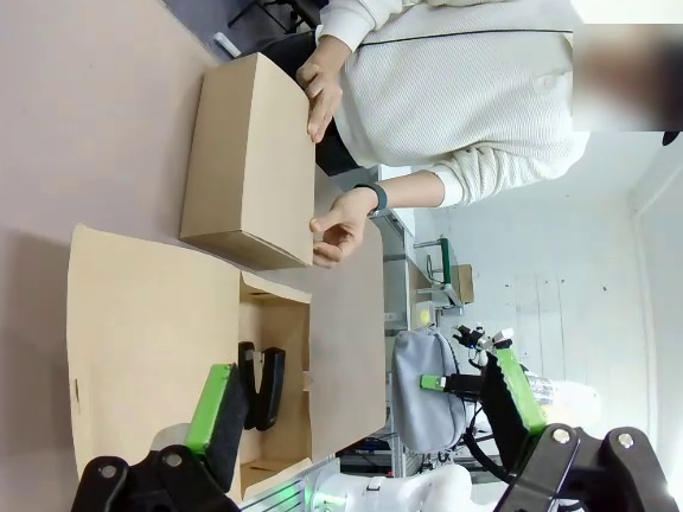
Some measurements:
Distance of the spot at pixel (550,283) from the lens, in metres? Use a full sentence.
The spot at pixel (550,283) is at a depth of 3.423 metres.
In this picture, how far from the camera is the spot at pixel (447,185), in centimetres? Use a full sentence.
The z-distance from the camera to the spot at pixel (447,185) is 79.0 centimetres.
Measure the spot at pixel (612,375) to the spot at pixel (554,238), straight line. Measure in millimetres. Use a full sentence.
As the crow flies, the spot at pixel (612,375) to the spot at pixel (554,238) is 1313 millimetres.
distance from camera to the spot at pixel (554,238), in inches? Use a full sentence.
From the lens, the spot at pixel (554,238) is about 139.1 inches away.
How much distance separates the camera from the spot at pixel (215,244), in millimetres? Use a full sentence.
Measured from the camera, the spot at pixel (215,244) is 495 millimetres away.
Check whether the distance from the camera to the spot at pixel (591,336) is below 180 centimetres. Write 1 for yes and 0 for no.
0
